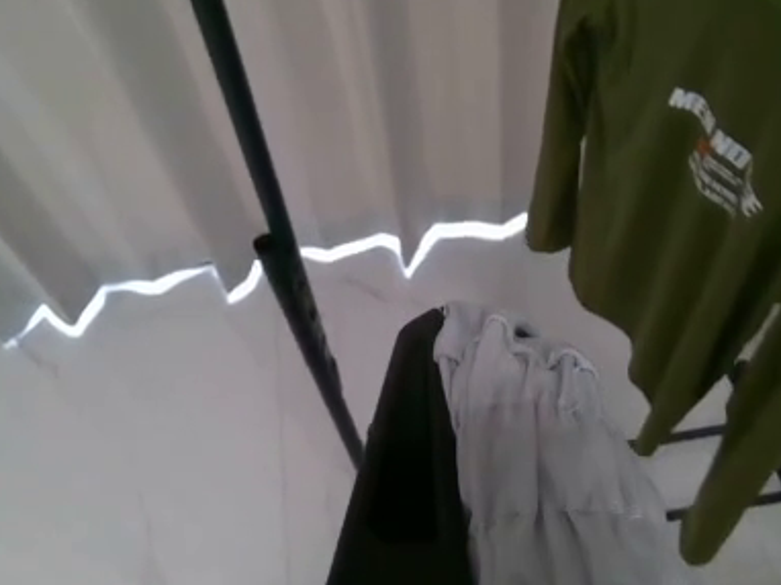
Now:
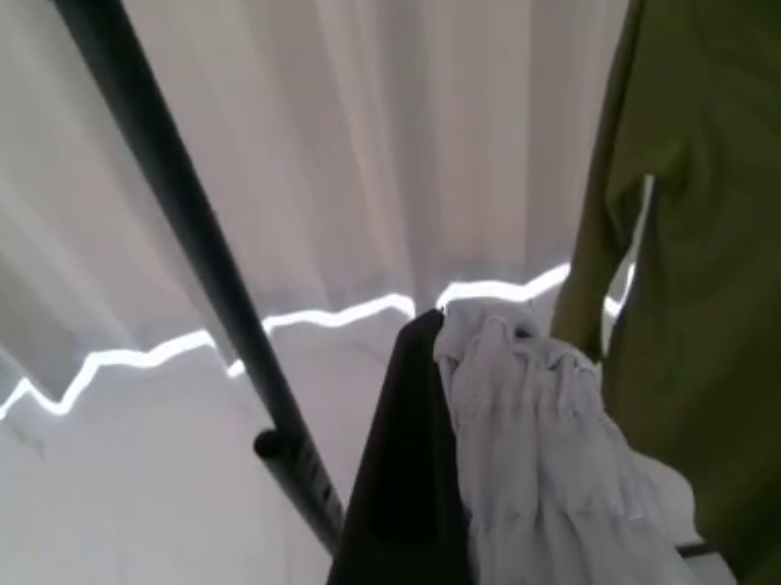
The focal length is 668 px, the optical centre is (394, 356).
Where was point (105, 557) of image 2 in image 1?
[116, 458]
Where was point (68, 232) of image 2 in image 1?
[90, 158]
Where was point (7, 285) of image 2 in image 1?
[32, 209]
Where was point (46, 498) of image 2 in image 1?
[62, 410]
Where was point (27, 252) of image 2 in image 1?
[52, 177]
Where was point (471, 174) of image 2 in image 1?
[448, 113]
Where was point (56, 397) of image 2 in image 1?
[71, 320]
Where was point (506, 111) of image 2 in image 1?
[477, 51]
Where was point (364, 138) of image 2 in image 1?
[354, 74]
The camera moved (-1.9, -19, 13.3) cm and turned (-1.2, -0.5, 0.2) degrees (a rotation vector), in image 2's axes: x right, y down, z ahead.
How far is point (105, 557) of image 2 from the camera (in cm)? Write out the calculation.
Same point in image 1: (116, 458)
Lens distortion: small
Without the rotation = (116, 458) rotated by (1.2, 0.5, -0.2) degrees = (124, 444)
Disparity in y = 444 - 557 = -113 px
Pixels from centre = 444 - 356 = 88 px
Depth = (focal length × move down - pixels from centre × move ahead) / disparity = (668 × (-19) - 88 × 13.3) / (-113) = (-12692 - 1170.4) / (-113) = -13862.4 / (-113) = 122.7 cm
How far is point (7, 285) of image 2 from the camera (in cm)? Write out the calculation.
Same point in image 1: (32, 209)
Lens distortion: small
Without the rotation = (32, 209) rotated by (1.2, 0.5, -0.2) degrees = (37, 196)
Disparity in y = 196 - 285 = -89 px
Pixels from centre = 196 - 356 = -160 px
Depth = (focal length × move down - pixels from centre × move ahead) / disparity = (668 × (-19) - (-160) × 13.3) / (-89) = (-12692 - (-2128)) / (-89) = -10564 / (-89) = 118.7 cm
